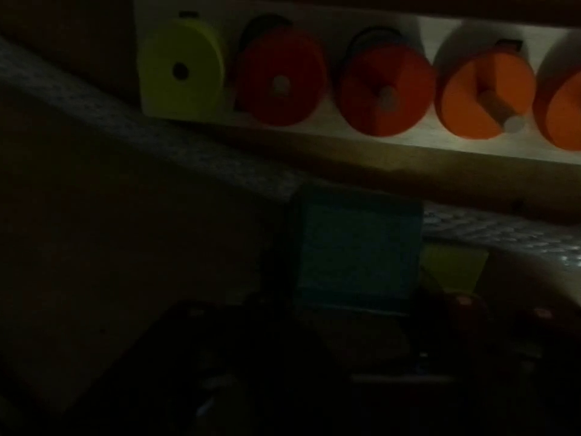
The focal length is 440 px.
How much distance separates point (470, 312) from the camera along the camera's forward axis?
12.5cm

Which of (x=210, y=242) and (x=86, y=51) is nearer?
(x=86, y=51)

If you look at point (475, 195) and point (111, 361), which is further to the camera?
point (111, 361)

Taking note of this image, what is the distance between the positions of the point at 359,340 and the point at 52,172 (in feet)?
0.685

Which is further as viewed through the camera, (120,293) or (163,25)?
(120,293)

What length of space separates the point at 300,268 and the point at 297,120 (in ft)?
0.226

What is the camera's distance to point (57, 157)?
0.761 ft

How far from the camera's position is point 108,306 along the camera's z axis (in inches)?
11.31

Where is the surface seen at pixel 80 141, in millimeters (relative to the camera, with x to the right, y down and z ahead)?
(-110, -40, 226)

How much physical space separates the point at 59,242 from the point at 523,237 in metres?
0.257

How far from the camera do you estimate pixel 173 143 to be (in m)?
0.211

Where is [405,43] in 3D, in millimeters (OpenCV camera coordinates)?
(42, -65, 169)

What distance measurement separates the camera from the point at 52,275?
0.277 metres

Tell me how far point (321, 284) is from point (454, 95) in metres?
0.099

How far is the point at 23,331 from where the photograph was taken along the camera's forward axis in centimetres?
30.9

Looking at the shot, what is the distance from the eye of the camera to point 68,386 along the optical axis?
0.339 m

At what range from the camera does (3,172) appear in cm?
24.0

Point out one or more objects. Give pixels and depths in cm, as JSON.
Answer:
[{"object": "teal block", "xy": [361, 248], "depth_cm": 14.3}]
